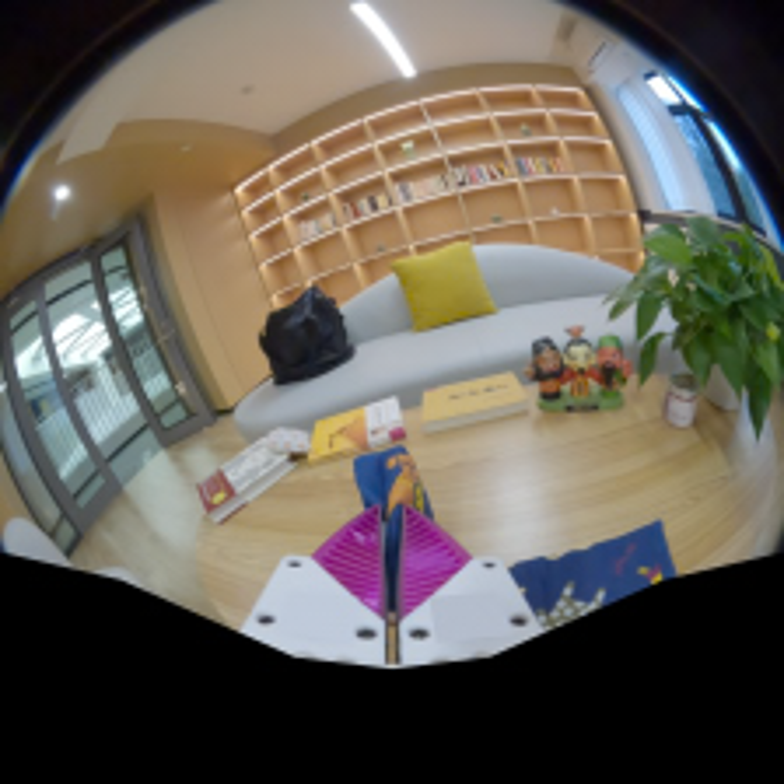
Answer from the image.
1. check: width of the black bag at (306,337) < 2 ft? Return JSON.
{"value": true}
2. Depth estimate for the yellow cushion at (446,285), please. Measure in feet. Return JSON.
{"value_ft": 4.4}
